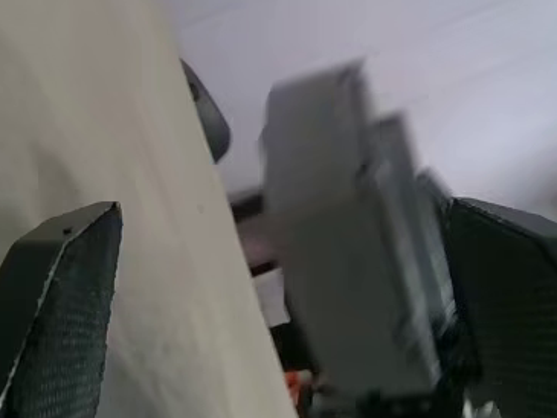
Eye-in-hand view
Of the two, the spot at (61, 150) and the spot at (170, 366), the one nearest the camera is the spot at (61, 150).
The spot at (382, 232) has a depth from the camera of 11.1 centimetres.
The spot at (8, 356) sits 6.1 centimetres from the camera.
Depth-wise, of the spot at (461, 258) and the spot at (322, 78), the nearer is the spot at (461, 258).
